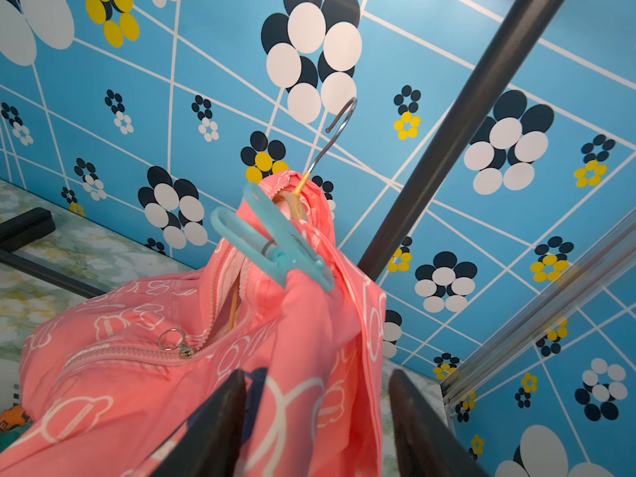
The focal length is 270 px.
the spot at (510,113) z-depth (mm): 393
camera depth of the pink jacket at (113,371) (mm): 199
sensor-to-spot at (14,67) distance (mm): 485
